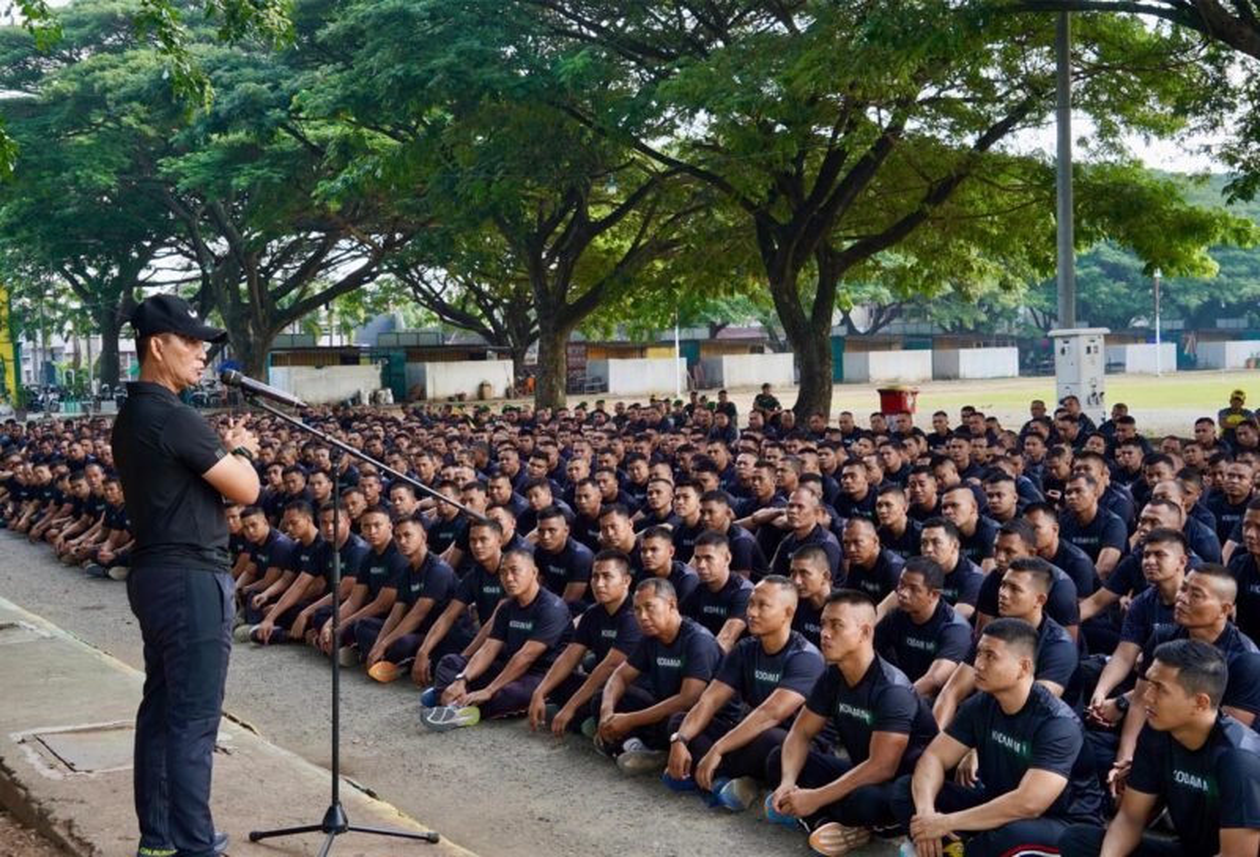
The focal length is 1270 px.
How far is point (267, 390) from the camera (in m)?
4.48
